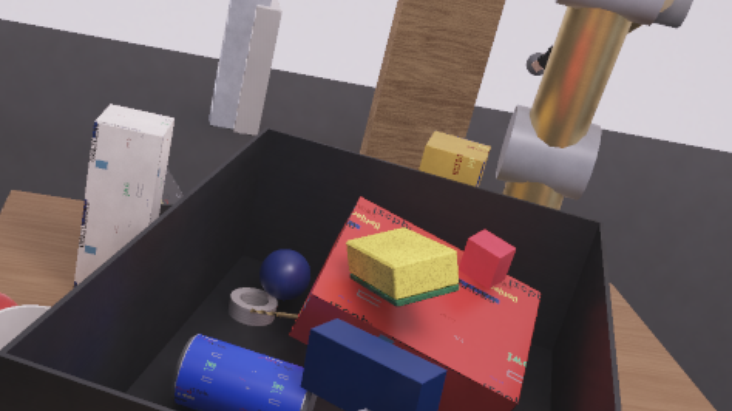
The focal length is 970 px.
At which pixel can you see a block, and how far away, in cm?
[487,258], 98.0 cm

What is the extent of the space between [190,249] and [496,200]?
36.4 cm

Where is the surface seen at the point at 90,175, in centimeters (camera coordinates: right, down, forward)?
(-28.1, -3.1, 97.0)

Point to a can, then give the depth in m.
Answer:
(243, 388), 0.828 m

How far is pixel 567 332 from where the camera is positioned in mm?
1077

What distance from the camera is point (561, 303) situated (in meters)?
1.136

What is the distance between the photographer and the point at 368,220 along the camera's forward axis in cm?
100.7

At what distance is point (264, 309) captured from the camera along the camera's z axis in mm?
1037

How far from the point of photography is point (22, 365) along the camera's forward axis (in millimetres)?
581

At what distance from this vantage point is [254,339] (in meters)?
1.011

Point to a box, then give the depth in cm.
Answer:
[122, 183], 97.3 cm

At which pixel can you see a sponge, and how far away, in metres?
(402,266), 0.839 metres

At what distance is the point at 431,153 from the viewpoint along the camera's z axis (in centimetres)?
114.4

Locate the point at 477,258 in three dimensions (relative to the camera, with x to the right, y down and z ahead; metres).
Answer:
(0.113, 0.054, 0.987)

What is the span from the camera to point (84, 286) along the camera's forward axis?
68.8 cm
